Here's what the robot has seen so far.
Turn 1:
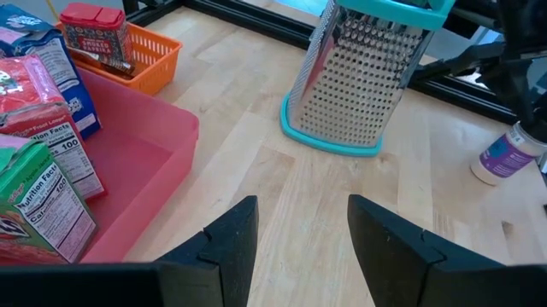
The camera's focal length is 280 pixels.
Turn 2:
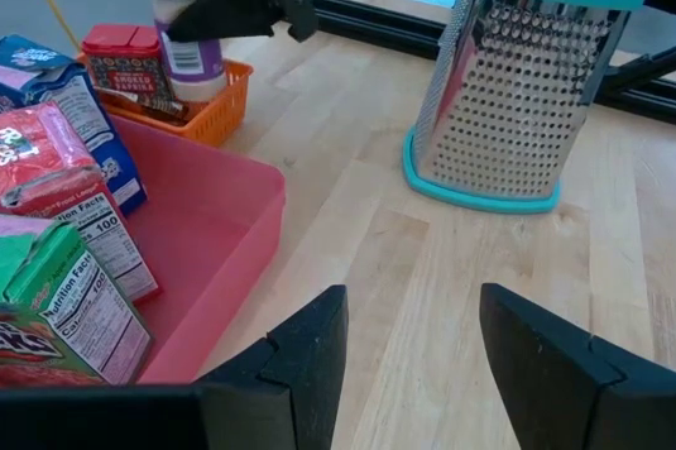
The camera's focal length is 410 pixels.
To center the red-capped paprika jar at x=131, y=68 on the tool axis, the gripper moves 222 mm left and 64 mm up.
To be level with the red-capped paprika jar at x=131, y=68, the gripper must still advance 281 mm.
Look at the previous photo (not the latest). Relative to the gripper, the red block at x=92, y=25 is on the left.
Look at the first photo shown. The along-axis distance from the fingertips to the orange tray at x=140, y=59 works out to 335 mm.
